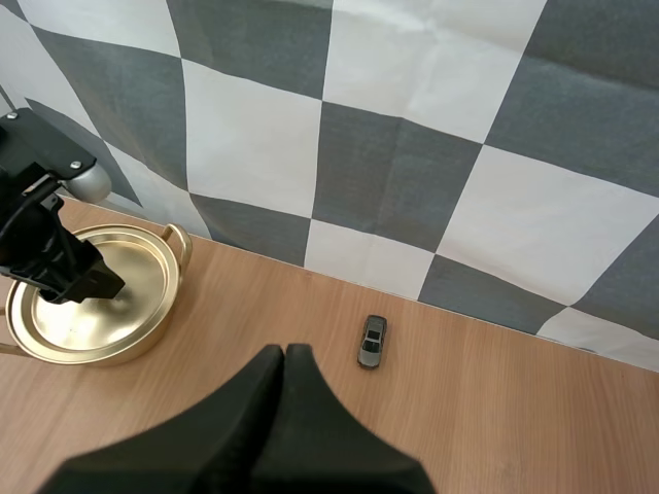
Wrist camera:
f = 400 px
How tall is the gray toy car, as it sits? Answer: about 0.023 m
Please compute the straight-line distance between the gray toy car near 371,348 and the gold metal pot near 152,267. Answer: about 0.266 m
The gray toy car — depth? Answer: about 0.462 m
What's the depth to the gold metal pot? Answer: about 0.452 m
